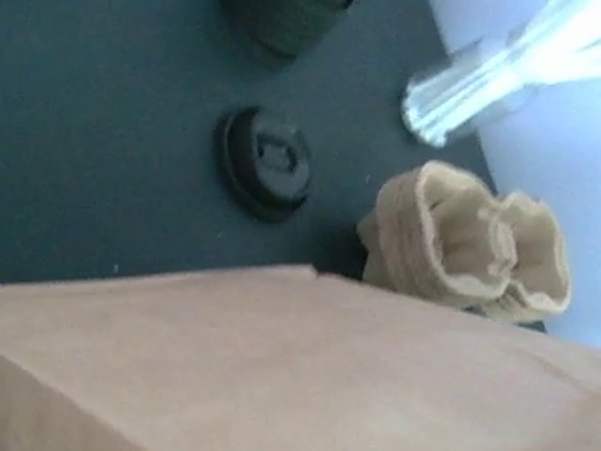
Question: What's the range from the camera to point [570, 228]? In inches, please.
Answer: 32.8

Question: Please estimate how far point [570, 228] lies from point [493, 162]. In inches, please.
Answer: 4.4

Question: Which is at a greater distance from the camera, point [303, 96] or point [47, 119]?
Answer: point [303, 96]

